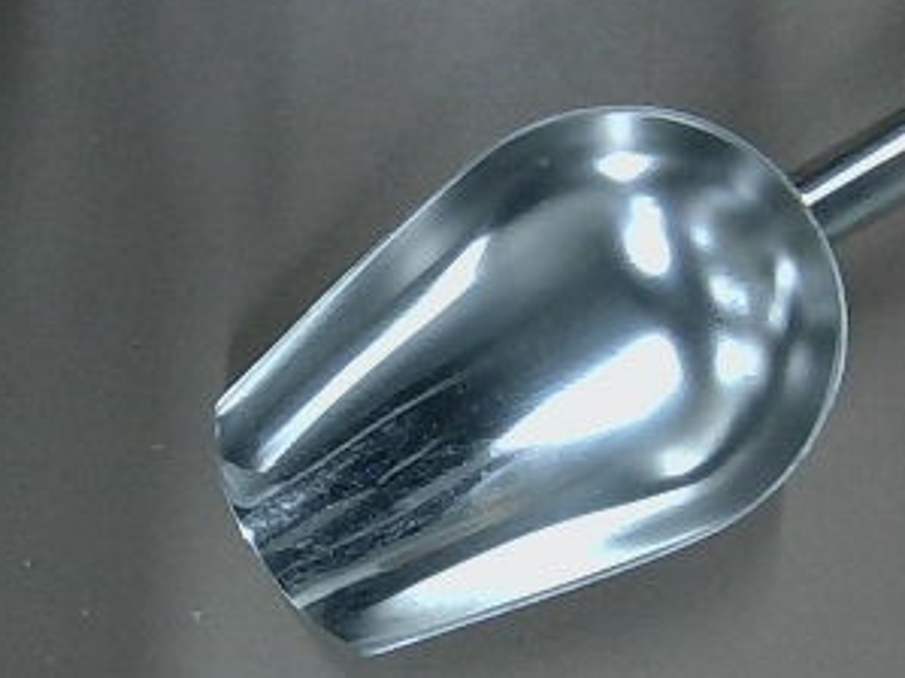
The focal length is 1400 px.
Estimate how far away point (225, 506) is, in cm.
34.9
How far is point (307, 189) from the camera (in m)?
0.347
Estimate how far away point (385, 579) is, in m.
0.336
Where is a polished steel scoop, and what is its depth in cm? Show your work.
Position in the image: (543, 388)
Opposite edges: (679, 112), (801, 460)
Size in the image = √((801 − 679)² + (460 − 112)²) = 369 px
Actual size ≈ 8.2 cm
Depth = focal length × actual size / size in the image = 1400 × 8.2 / 369 = 31.1 cm
